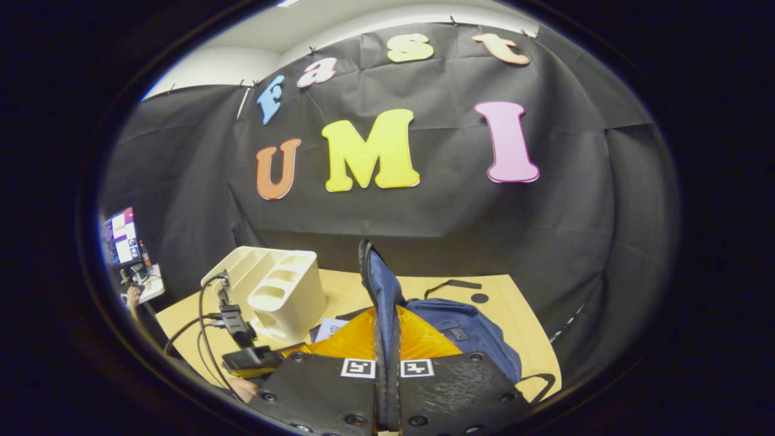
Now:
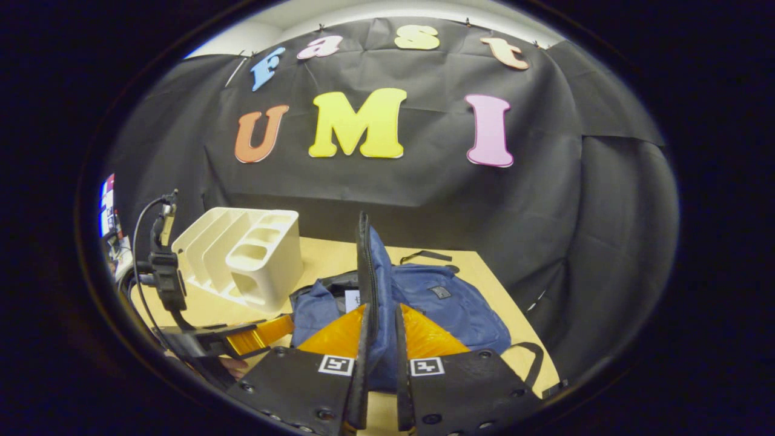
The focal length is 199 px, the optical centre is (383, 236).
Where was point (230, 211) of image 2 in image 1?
[255, 250]
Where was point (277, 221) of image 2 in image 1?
[297, 261]
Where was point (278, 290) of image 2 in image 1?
[299, 326]
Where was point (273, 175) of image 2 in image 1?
[296, 210]
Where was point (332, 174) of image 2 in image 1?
[352, 208]
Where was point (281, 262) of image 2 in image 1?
[301, 300]
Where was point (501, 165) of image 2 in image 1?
[526, 180]
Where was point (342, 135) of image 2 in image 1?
[356, 167]
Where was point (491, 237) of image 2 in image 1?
[524, 258]
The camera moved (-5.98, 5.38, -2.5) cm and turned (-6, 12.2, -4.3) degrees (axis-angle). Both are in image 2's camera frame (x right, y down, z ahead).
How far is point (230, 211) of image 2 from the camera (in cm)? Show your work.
In image 1: (255, 250)
Lens distortion: too large to triangulate
Estimated depth ≈ 49.2 cm
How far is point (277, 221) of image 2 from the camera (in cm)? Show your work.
In image 1: (297, 261)
Lens distortion: too large to triangulate
Estimated depth ≈ 47.8 cm
